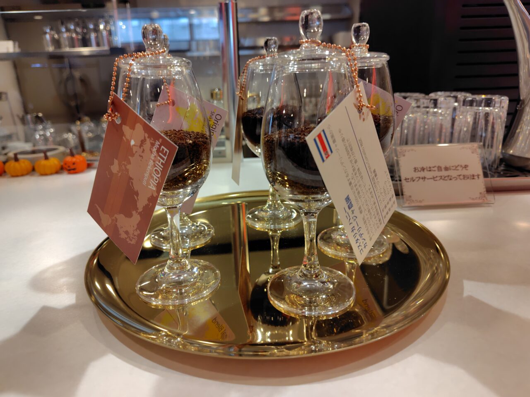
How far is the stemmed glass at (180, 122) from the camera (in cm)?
23.3
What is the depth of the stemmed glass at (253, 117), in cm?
34.6
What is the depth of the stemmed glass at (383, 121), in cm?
28.5
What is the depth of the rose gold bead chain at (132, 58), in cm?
20.6
